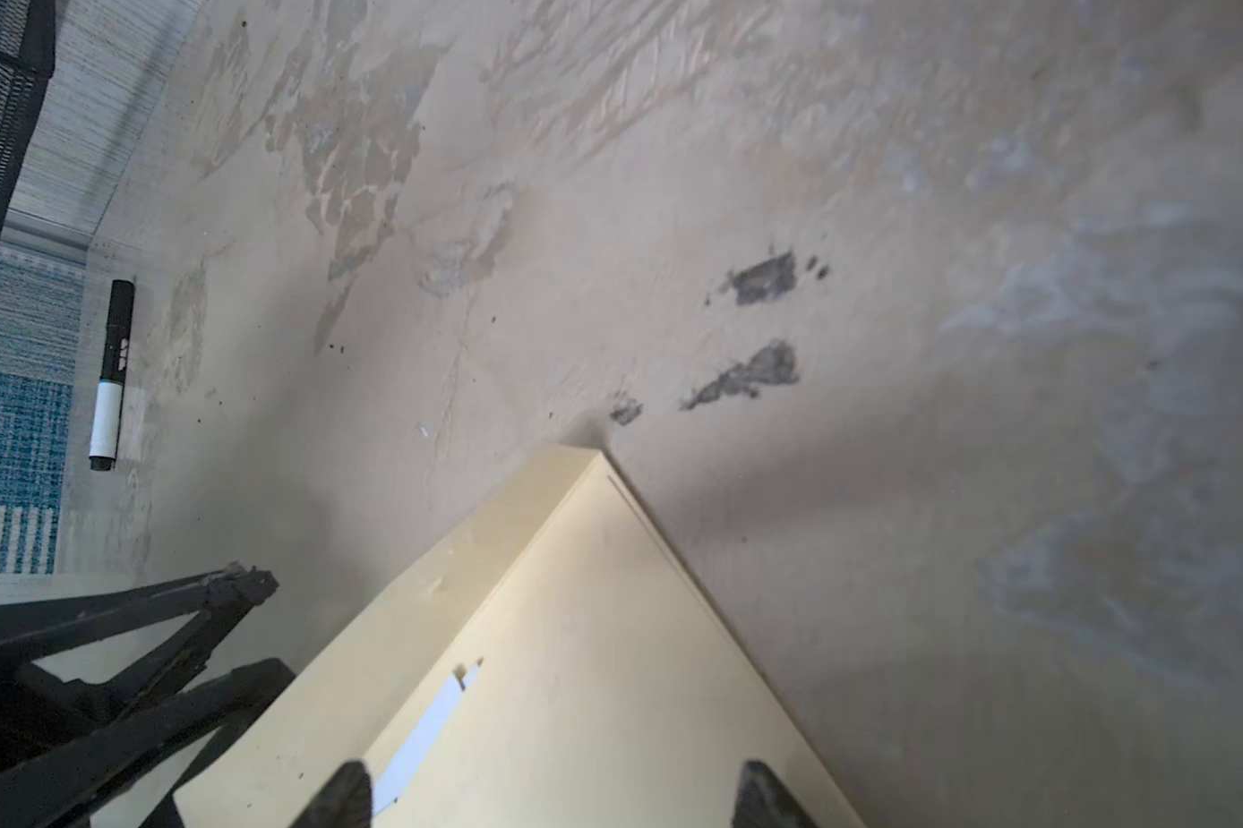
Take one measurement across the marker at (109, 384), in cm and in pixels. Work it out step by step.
True size ≈ 14.7 cm
Opposite edges: (100, 470), (122, 280)
Apparent size = √((122 - 100)² + (470 - 280)²) = 191 px
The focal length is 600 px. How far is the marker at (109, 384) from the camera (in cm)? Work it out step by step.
Depth = focal length × true size / apparent size = 600 × 14.7 / 191 = 46.2 cm
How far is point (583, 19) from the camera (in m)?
0.164
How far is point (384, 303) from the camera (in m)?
0.220
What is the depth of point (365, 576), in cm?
20.6
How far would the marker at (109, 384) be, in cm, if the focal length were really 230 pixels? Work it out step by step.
Depth = focal length × true size / apparent size = 230 × 14.7 / 191 = 17.7 cm
